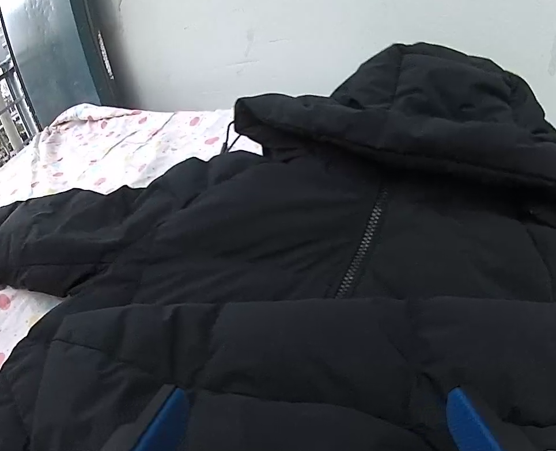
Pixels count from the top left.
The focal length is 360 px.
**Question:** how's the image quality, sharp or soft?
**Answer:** A bit soft, but usable

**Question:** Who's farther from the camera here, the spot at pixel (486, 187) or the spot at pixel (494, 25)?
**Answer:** the spot at pixel (494, 25)

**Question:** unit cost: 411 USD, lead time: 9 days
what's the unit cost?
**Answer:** 411 USD

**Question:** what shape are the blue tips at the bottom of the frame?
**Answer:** They're narrow and slanted, with rounded ends.

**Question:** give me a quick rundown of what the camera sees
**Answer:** A black padded jacket with a hood is spread out over a white sheet with pinkish-red spots. Behind it is a pale plain wall, with a dark panel and some railings at the far left. Two blue gripper tips poke in at the bottom edge.

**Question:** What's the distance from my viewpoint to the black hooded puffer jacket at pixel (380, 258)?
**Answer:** ~24.9 cm

